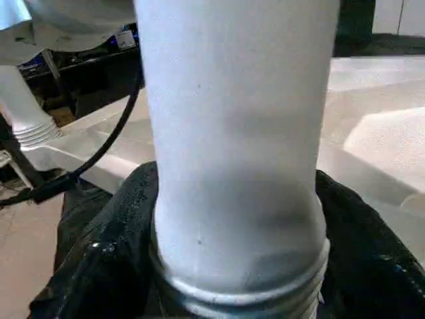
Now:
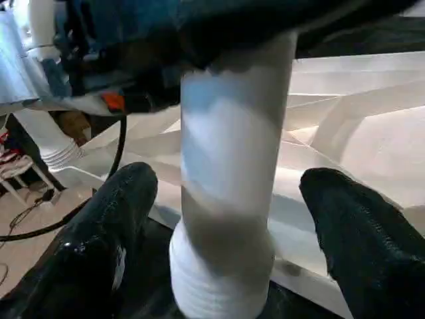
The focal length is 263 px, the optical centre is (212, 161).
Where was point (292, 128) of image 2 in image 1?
hidden
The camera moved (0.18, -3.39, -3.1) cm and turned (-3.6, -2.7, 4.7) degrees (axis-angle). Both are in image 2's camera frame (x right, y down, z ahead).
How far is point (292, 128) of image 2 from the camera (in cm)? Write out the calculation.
In image 1: hidden, so can't triangulate
Depth ≈ 34.2 cm
